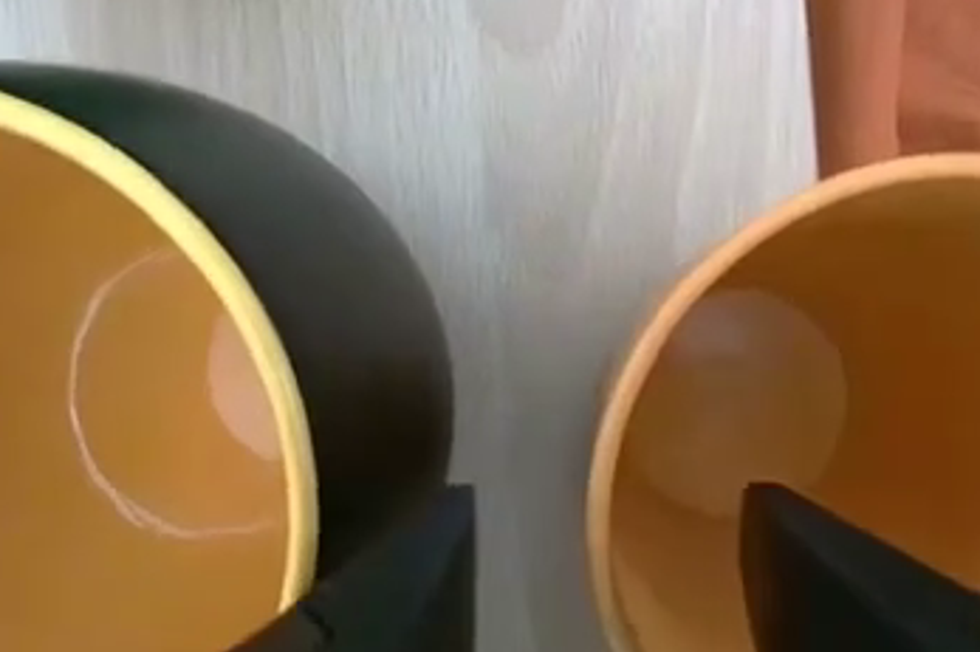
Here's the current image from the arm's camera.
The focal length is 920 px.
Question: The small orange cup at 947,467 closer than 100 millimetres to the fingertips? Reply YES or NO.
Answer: YES.

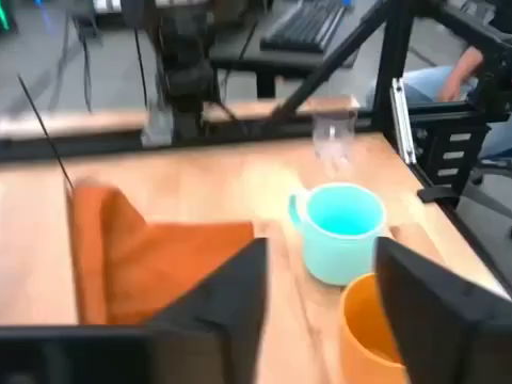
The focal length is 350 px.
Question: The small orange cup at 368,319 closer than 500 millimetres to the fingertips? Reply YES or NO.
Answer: YES.

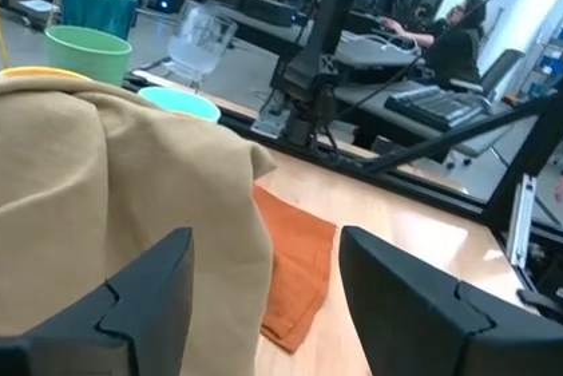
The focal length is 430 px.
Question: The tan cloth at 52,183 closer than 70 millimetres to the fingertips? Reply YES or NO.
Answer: NO.

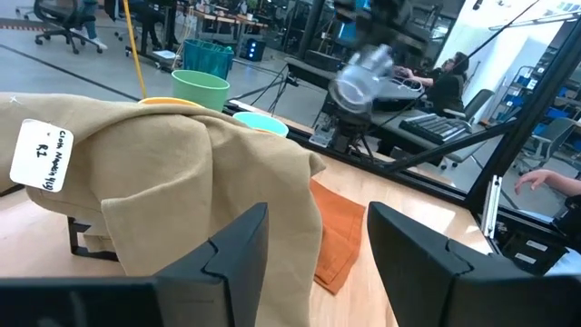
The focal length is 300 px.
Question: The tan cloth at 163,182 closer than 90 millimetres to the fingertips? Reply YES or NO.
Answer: NO.

